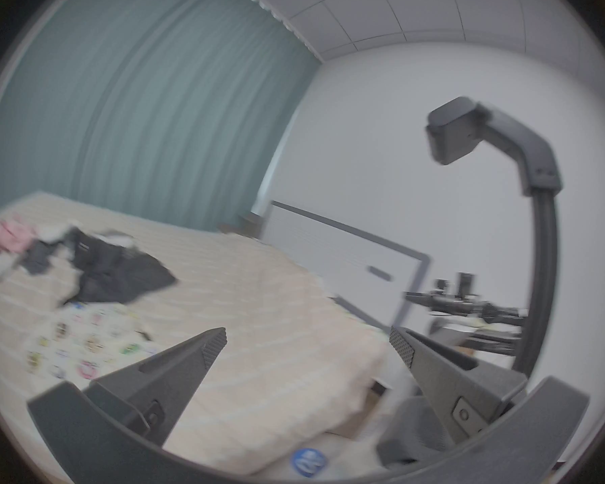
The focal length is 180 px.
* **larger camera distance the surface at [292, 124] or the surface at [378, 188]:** The surface at [292, 124].
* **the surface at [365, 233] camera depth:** 40 in.
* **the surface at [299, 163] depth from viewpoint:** 62 in.
